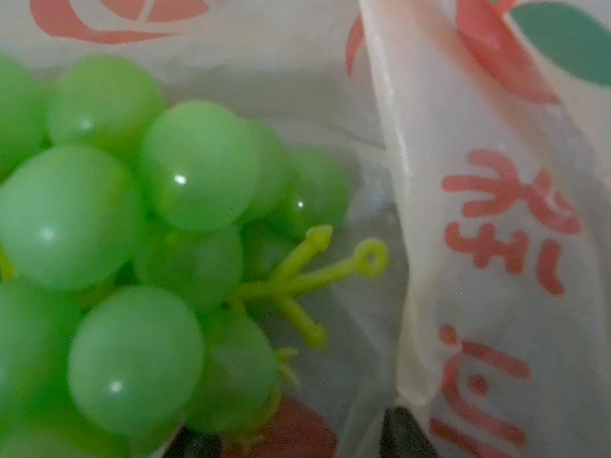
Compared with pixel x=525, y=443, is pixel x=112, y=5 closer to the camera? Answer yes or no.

No

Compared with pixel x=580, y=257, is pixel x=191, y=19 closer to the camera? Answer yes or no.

No

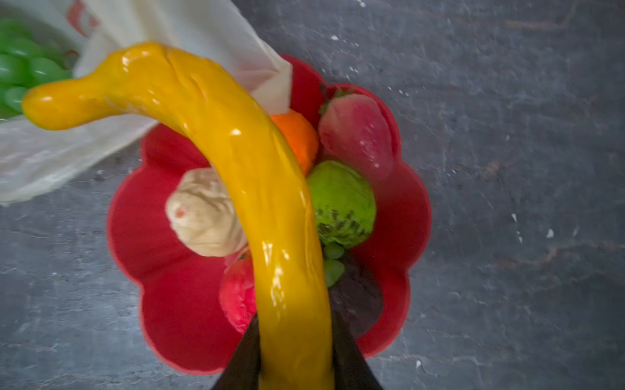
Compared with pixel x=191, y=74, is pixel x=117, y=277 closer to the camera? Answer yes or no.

No

